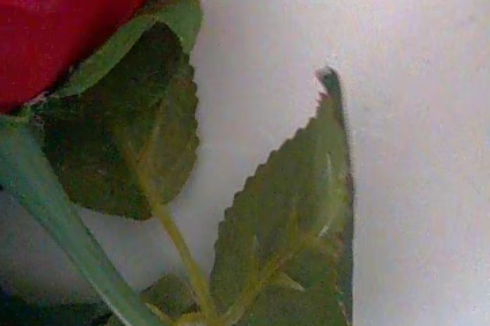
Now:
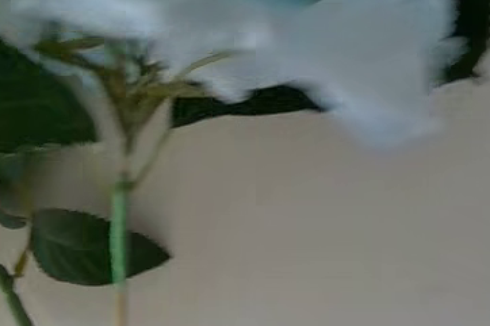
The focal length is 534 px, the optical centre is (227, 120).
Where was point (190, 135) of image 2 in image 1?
out of view
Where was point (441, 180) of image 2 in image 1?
out of view
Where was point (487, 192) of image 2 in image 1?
out of view
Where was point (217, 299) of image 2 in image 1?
out of view
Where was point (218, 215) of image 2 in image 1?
out of view
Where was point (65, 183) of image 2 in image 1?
out of view
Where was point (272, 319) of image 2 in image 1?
out of view
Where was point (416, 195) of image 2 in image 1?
out of view
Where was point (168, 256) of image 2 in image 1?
out of view
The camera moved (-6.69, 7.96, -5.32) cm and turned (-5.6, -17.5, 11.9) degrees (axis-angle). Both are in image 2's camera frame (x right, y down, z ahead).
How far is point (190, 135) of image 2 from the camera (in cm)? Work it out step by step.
Match in image 1: out of view, so can't triangulate
Depth by eye ~ 20.5 cm
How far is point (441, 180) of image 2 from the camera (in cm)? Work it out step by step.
Match in image 1: out of view, so can't triangulate
Depth by eye ~ 17.9 cm
